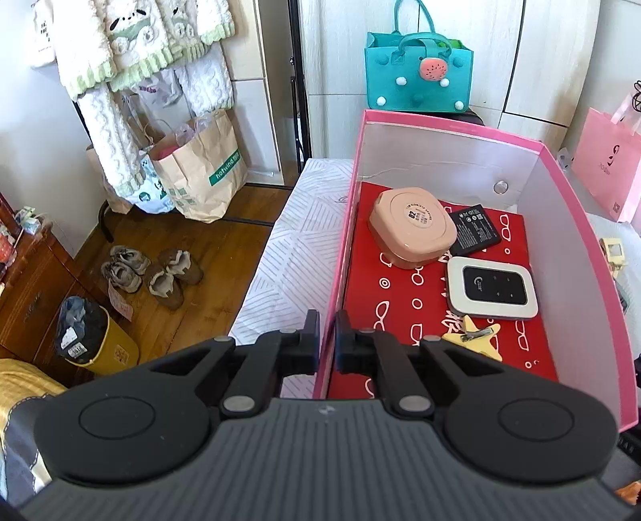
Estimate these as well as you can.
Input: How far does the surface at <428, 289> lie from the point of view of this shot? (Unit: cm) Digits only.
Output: 25.5
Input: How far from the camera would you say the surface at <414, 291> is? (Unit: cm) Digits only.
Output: 25.2
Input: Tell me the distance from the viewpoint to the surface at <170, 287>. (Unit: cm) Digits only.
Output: 99.4
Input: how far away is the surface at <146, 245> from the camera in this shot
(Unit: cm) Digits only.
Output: 119.5
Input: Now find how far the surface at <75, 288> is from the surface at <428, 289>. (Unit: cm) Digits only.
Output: 103.1
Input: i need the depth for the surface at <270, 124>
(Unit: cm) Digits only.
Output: 115.3
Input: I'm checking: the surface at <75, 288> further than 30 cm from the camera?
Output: yes
